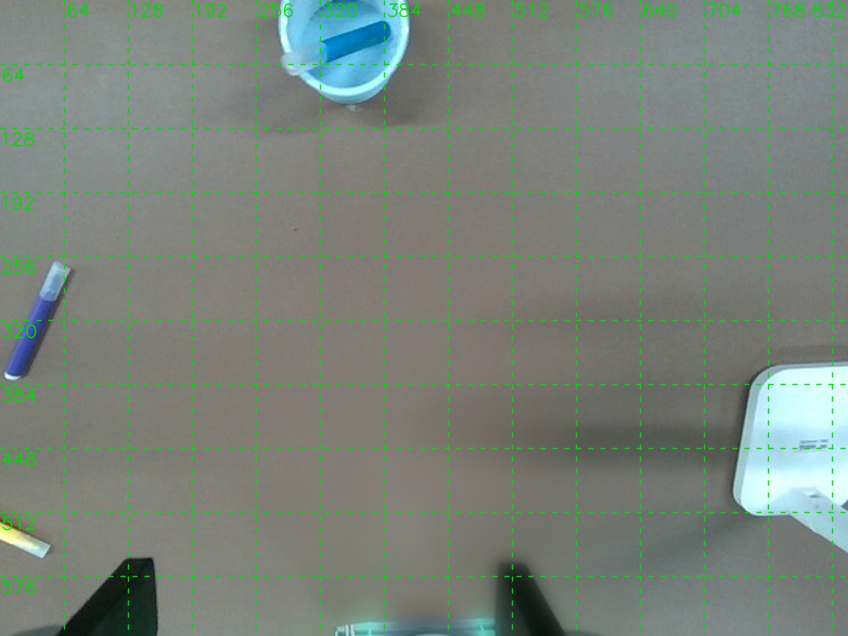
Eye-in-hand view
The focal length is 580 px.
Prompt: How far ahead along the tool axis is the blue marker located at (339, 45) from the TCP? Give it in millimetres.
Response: 305 mm

